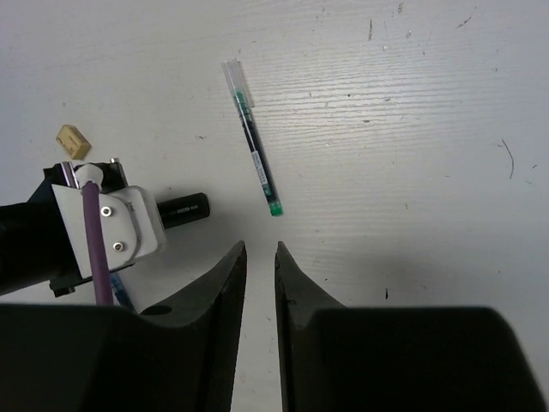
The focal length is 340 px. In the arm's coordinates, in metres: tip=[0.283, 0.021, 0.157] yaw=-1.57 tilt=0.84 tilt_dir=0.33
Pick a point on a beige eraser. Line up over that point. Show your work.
Beige eraser: pixel (71, 139)
Going straight down, the gripper lands at: (326, 214)
Offset right in the picture ≈ -0.272 m
Offset up in the picture ≈ 0.070 m
Picture right, in the arm's axes = (cos(yaw), sin(yaw)) = (cos(-1.57), sin(-1.57)) = (0.001, -1.000)
Picture up, in the arm's axes = (-sin(yaw), cos(yaw)) = (1.000, 0.001)
Move = offset right × picture right + offset up × picture up = -0.272 × (0.001, -1.000) + 0.070 × (1.000, 0.001) = (0.070, 0.272) m
Target = tip + move = (0.283, 0.021) + (0.070, 0.272) = (0.353, 0.293) m
Length of the move = √(0.070² + 0.272²) = 0.281 m
Lined up before the move (within 0.02 m)? 0.281 ≥ 0.02, so no
